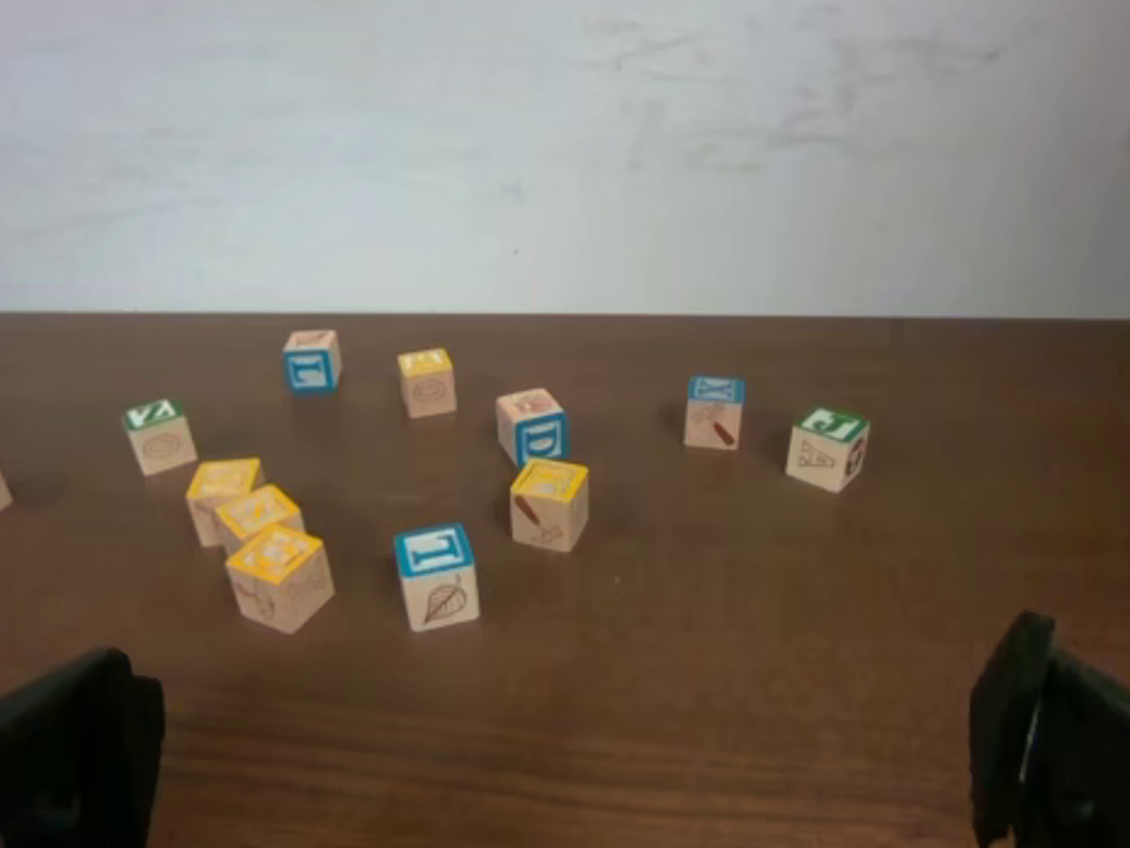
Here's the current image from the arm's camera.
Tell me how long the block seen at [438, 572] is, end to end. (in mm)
42 mm

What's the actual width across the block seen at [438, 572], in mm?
30 mm

